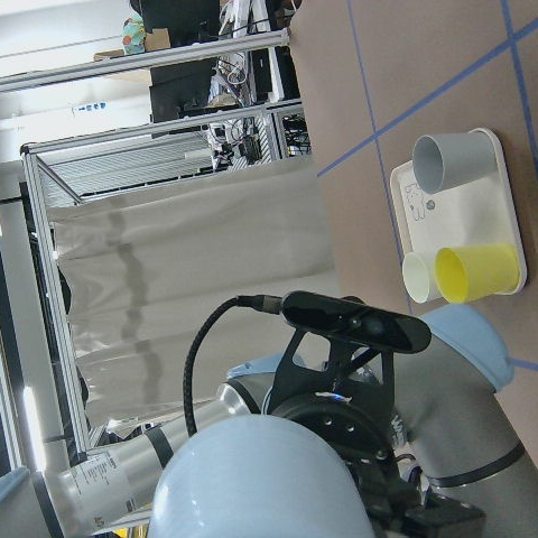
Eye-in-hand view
> 38 mm of clearance, enough for the cup seen at (454, 159)?
No
